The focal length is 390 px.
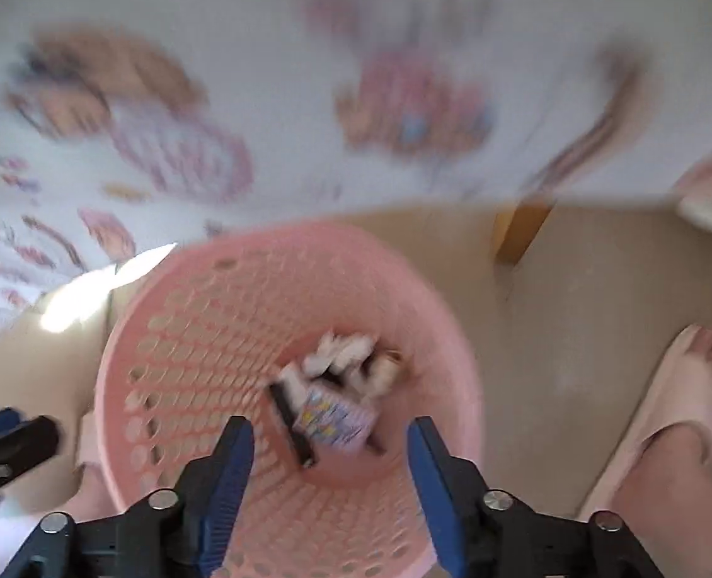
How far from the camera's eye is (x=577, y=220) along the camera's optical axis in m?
0.379

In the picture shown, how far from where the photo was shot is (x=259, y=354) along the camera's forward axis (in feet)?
1.207

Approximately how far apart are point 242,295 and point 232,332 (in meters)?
0.048

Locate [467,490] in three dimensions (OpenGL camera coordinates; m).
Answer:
(0.026, -0.045, -0.076)

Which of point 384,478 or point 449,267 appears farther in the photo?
point 449,267

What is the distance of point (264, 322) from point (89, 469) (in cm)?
31.0

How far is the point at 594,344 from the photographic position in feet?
1.144

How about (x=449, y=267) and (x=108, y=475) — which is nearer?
(x=108, y=475)

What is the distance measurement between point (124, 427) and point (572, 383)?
0.406m

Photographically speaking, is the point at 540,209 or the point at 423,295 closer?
the point at 423,295

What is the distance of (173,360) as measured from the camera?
26.9cm

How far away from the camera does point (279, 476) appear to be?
1.154 feet

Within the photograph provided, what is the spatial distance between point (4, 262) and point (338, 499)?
1.113ft

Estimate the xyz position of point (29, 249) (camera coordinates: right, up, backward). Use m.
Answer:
(-0.130, 0.020, -0.115)

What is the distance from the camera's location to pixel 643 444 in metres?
0.290

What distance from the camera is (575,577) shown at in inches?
2.09

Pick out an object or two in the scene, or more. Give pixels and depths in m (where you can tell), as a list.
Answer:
- pink perforated basket (181, 404): 0.281 m
- black coffee sachet (291, 424): 0.384 m
- small colourful packet (334, 420): 0.359 m
- pale thread spool (381, 371)

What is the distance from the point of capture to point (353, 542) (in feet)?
0.772
